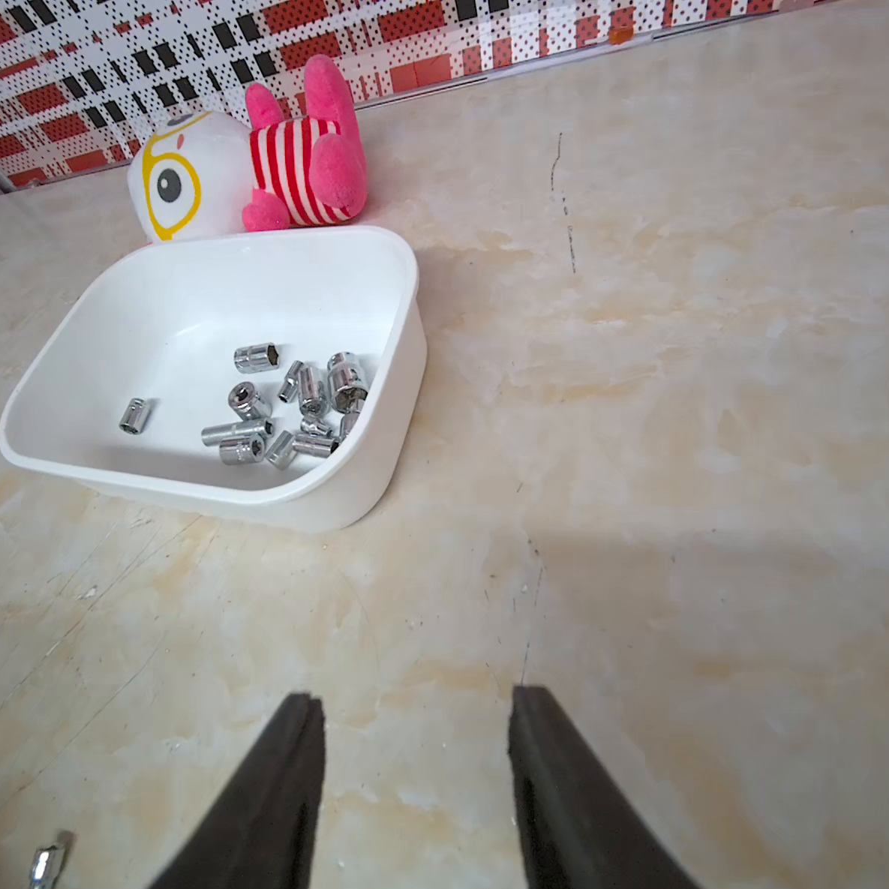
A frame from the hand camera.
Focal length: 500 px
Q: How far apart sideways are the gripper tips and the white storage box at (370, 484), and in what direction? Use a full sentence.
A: Seen from the wrist camera, the white storage box at (370, 484) is offset from the fingertips by 2.0 centimetres left.
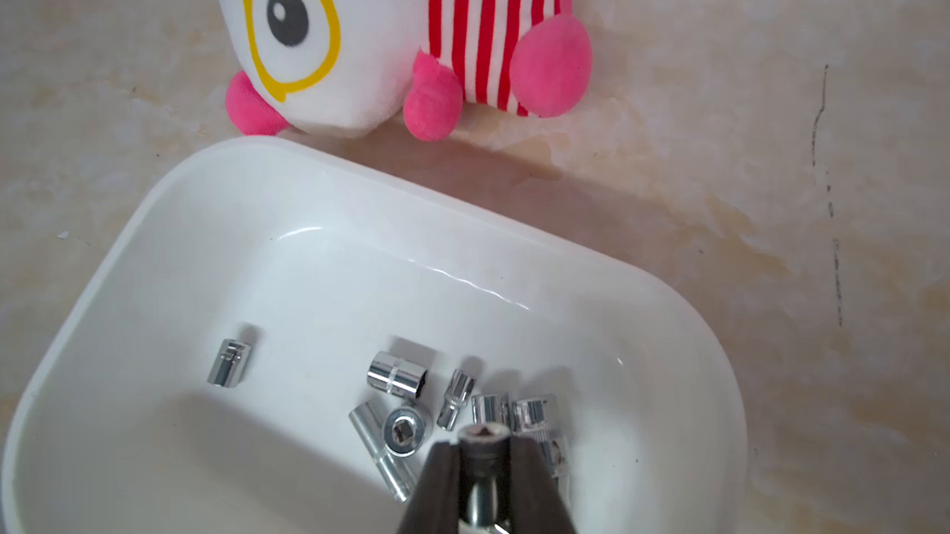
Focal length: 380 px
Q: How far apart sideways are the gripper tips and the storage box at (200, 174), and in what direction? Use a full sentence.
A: Seen from the wrist camera, the storage box at (200, 174) is offset from the fingertips by 12.8 centimetres left.
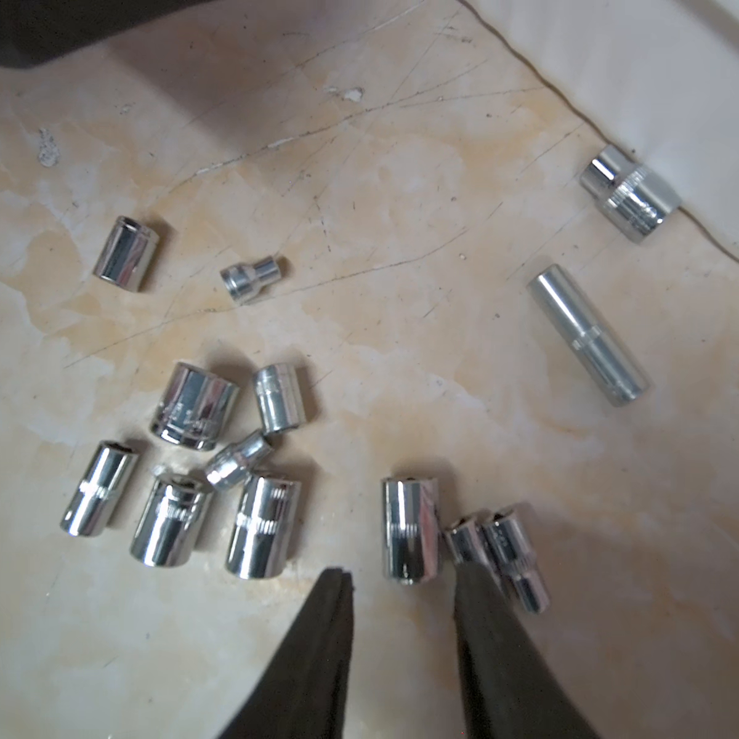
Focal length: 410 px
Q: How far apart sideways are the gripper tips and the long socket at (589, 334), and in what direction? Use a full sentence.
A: Seen from the wrist camera, the long socket at (589, 334) is offset from the fingertips by 6.3 centimetres right.
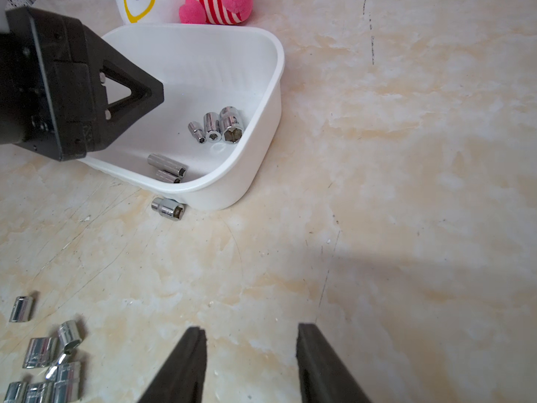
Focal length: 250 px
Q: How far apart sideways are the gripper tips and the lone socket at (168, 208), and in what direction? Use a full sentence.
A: Seen from the wrist camera, the lone socket at (168, 208) is offset from the fingertips by 7.6 centimetres left.
